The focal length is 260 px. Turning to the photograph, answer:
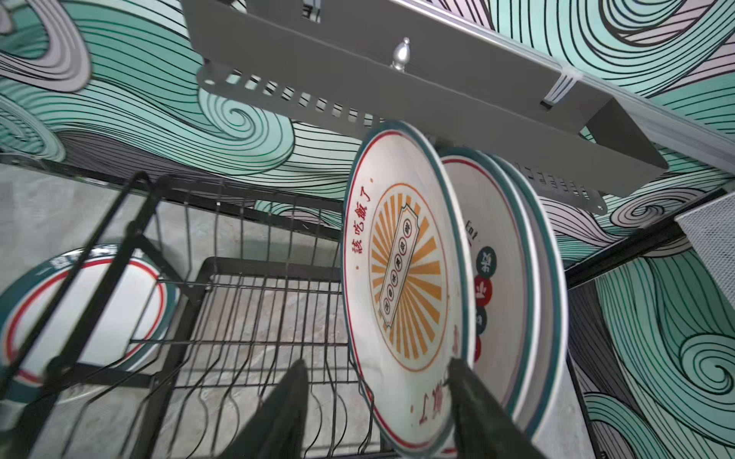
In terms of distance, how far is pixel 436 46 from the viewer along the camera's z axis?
0.27 meters

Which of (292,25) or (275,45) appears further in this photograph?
(292,25)

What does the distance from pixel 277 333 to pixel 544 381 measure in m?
0.38

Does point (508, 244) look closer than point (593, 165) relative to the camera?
Yes

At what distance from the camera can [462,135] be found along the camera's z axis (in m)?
0.20

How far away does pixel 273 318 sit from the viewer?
425mm

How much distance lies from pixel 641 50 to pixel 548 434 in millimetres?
569

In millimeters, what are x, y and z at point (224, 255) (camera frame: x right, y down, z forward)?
(-265, 46, 454)

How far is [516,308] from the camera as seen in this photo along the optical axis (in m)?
0.12

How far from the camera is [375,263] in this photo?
0.766 ft

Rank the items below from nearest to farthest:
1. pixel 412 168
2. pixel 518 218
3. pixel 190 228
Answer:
pixel 518 218, pixel 412 168, pixel 190 228

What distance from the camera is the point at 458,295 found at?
109 mm

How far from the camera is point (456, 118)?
19.4cm

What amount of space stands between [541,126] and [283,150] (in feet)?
1.20

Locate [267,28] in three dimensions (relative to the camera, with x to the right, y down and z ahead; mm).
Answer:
(-66, -114, 158)

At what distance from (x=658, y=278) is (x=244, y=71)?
2.372 ft

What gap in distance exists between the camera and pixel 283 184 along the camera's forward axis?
1.592 ft
